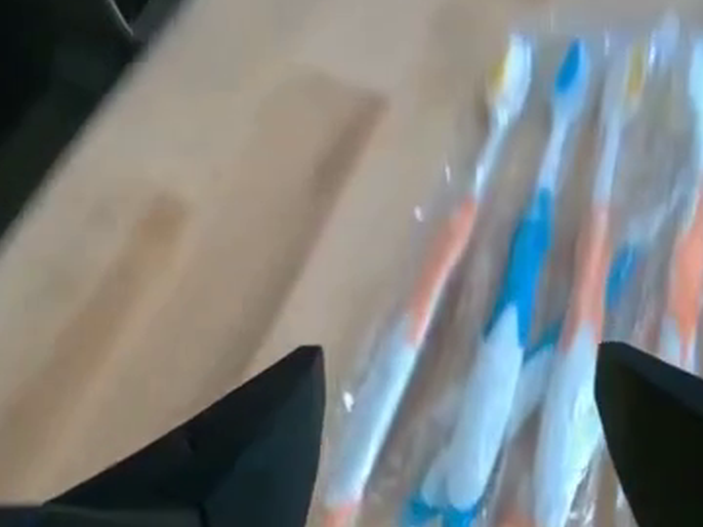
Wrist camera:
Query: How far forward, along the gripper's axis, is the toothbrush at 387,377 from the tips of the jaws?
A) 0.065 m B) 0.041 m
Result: A
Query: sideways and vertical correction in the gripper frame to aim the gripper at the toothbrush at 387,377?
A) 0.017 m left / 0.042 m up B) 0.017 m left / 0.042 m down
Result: B
